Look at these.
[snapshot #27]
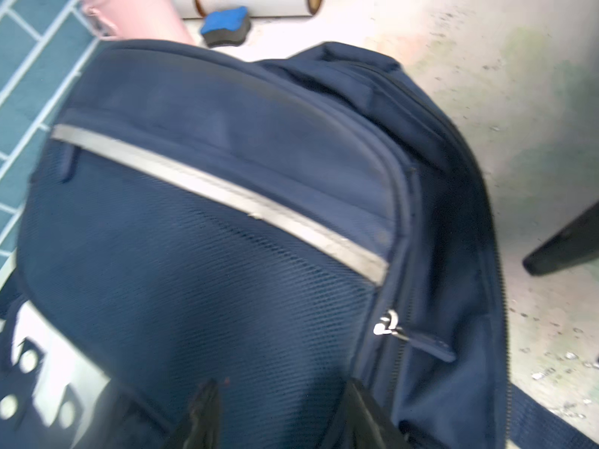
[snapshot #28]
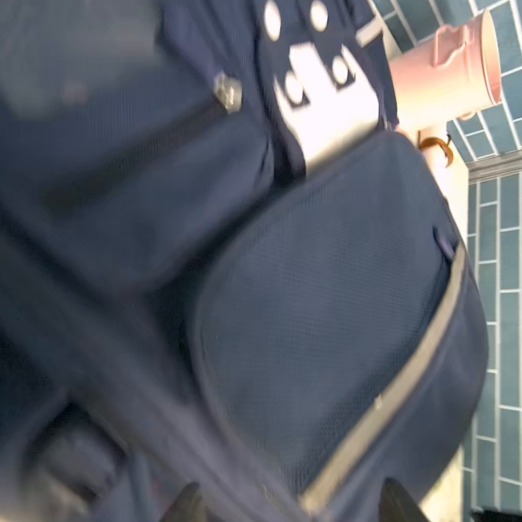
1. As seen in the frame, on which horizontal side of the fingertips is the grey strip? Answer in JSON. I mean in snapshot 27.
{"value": "left"}
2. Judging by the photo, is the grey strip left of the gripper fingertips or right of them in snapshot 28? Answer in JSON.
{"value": "right"}
